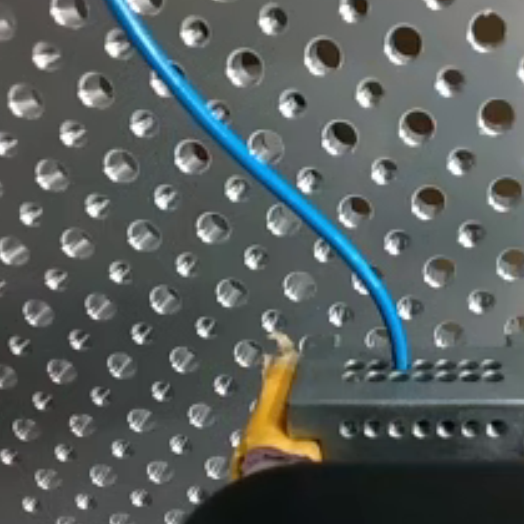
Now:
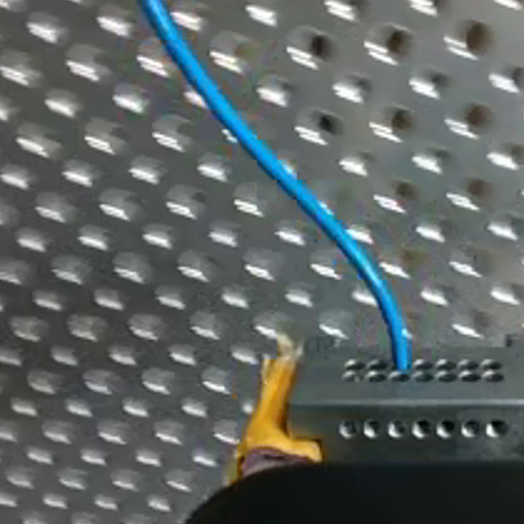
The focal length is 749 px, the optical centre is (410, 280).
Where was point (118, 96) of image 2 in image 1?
[131, 123]
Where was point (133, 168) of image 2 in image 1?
[153, 197]
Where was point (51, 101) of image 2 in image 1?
[64, 134]
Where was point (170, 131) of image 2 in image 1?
[189, 155]
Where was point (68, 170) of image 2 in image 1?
[87, 205]
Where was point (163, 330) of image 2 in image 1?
[199, 360]
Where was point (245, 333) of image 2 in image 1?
hidden
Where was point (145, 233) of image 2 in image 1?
[173, 262]
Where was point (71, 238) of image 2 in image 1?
[97, 274]
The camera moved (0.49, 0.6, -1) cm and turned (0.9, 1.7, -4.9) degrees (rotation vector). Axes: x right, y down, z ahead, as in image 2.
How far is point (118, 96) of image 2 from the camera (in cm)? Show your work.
In image 1: (131, 123)
Lens distortion: small
Corrected for the turn = (131, 123) rotated by (-0.9, -1.7, 4.9) degrees = (121, 109)
Shift in y = 109 - 96 = 13 px
Pixels from centre = 109 - 280 = -171 px
Depth = (focal length * move down - pixels from centre * move ahead) / shift = (749 * 0.6 - (-171) * (-1)) / 13 = (449.4 - 171) / 13 = 278.4 / 13 = 21.4 cm
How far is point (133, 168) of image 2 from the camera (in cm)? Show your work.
In image 1: (153, 197)
Lens distortion: small
Corrected for the turn = (153, 197) rotated by (-0.9, -1.7, 4.9) degrees = (136, 185)
Shift in y = 185 - 168 = 17 px
Pixels from centre = 185 - 280 = -95 px
Depth = (focal length * move down - pixels from centre * move ahead) / shift = (749 * 0.6 - (-95) * (-1)) / 17 = (449.4 - 95) / 17 = 354.4 / 17 = 20.8 cm
